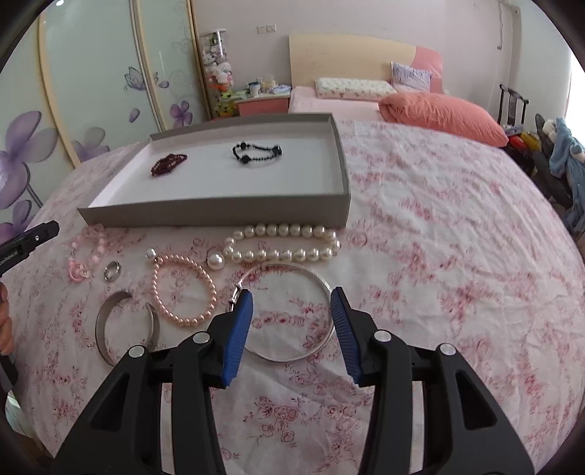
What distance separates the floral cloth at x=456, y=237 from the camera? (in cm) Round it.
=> 17 cm
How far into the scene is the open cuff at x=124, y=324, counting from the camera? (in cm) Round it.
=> 13 cm
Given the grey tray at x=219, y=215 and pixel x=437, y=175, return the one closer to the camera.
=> the grey tray at x=219, y=215
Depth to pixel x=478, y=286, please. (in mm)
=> 132 mm
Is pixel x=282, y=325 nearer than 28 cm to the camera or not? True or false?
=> true
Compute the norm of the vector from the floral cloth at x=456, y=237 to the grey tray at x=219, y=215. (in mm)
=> 213 mm
